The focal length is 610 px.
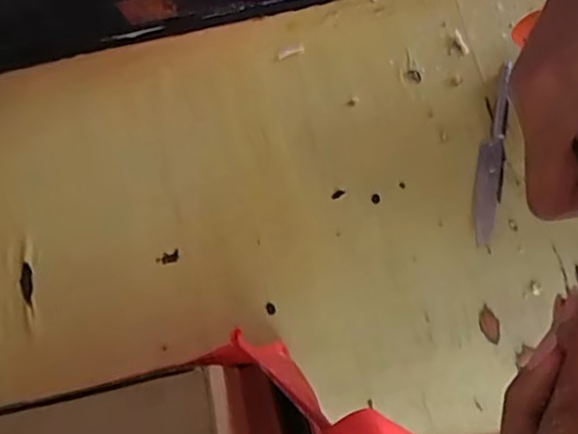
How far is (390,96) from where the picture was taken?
68.6cm

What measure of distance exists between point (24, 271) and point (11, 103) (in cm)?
18.2

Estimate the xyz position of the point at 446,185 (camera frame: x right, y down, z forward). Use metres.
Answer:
(0.176, -0.036, 0.661)

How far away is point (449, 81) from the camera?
2.242 feet

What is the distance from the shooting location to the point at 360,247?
25.56 inches

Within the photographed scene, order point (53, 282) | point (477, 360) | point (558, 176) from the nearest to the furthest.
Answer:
1. point (558, 176)
2. point (477, 360)
3. point (53, 282)

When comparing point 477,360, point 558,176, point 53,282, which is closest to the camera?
point 558,176

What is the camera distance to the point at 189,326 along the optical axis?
65.0 cm

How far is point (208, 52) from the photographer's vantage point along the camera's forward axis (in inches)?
28.42

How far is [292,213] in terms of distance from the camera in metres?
0.661

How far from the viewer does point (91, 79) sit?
71.2 cm

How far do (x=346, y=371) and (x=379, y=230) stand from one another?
14.7 cm

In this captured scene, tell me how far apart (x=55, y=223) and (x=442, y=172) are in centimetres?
41.4

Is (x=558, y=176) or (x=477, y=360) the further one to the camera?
(x=477, y=360)

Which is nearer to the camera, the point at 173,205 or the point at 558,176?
the point at 558,176

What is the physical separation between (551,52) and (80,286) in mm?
552

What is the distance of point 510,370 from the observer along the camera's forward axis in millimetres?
599

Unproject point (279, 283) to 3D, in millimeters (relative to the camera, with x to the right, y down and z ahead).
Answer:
(-7, 66, 645)

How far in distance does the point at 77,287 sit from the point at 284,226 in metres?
0.218

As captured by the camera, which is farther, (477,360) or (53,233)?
(53,233)

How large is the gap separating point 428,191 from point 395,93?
0.121 meters

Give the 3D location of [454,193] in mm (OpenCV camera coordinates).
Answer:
(184, -26, 657)

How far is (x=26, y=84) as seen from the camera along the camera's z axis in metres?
0.707
